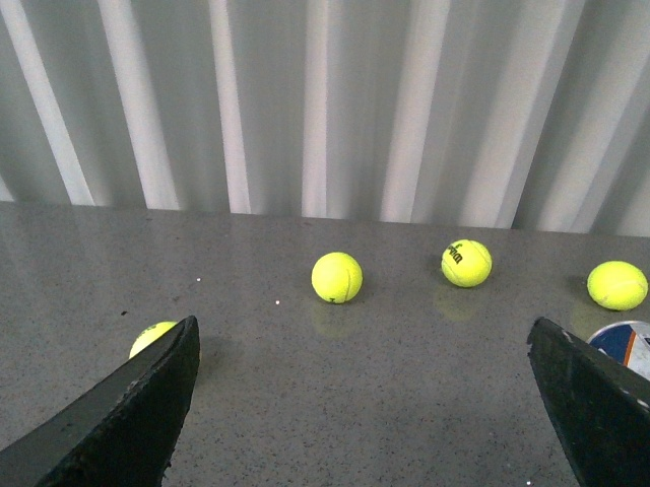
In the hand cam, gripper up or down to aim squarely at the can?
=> down
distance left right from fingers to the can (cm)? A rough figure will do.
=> right by 24
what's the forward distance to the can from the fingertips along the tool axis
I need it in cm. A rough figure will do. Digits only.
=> 17
